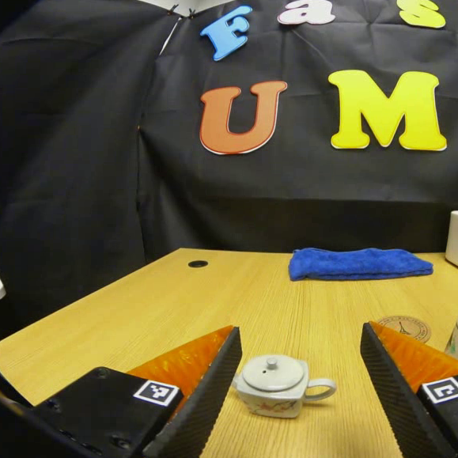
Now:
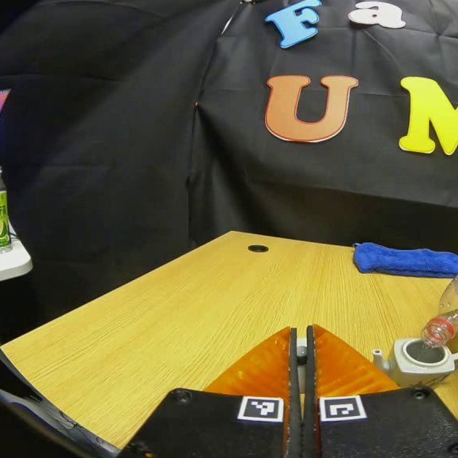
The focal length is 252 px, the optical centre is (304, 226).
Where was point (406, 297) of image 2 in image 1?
[331, 304]
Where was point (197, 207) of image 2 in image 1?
[150, 229]
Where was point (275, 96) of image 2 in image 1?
[208, 110]
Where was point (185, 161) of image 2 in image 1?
[134, 185]
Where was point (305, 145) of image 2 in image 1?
[239, 156]
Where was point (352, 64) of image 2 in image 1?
[281, 67]
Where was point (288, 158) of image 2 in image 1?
[224, 172]
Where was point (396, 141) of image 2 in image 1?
[328, 140]
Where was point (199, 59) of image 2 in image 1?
[139, 84]
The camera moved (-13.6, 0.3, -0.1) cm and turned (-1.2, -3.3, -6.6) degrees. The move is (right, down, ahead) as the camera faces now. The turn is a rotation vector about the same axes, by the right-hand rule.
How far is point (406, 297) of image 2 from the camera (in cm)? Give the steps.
In image 1: (331, 304)
Lens distortion: too large to triangulate
Depth by eye ~ 42.5 cm
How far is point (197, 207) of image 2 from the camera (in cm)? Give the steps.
In image 1: (150, 229)
Lens distortion: too large to triangulate
Depth by eye ~ 85.5 cm
